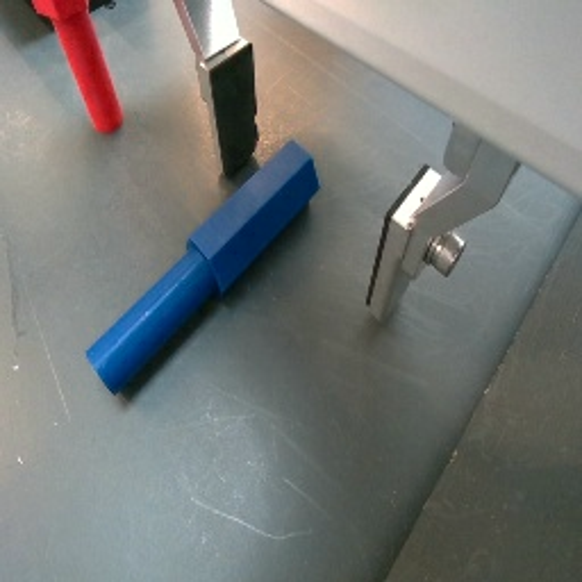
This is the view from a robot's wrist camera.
Pick the farther one: the spot at (x=533, y=453) or the spot at (x=348, y=303). Format: JSON
Answer: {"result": "spot at (x=348, y=303)"}
Please report the distance between the lens and the spot at (x=183, y=264). (in inches) Round it. Format: JSON
Answer: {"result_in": 5}
Guess how far the spot at (x=246, y=205) is from the lens. (in inches) Round it. Format: JSON
Answer: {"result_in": 5}
Which is farther out, the spot at (x=464, y=67) or the spot at (x=453, y=380)? Format: JSON
Answer: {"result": "spot at (x=453, y=380)"}
More than 3.5 inches between the camera and the spot at (x=383, y=21)? Format: JSON
Answer: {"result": false}
